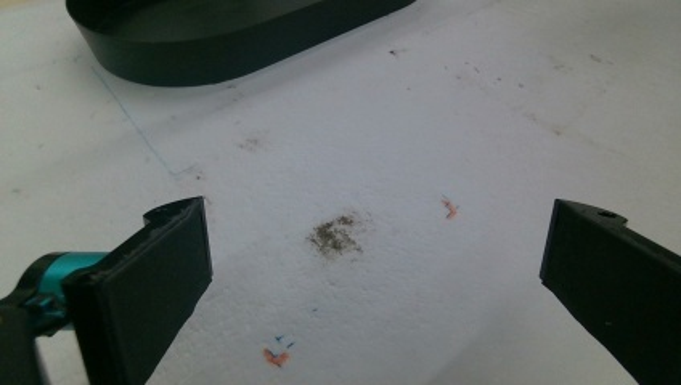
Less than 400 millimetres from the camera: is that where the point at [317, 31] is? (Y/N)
Y
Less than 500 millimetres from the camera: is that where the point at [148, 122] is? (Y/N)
Y
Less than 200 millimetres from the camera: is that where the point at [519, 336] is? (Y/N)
Y
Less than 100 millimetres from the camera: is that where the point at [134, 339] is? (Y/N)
Y
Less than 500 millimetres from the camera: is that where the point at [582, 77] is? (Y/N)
Y
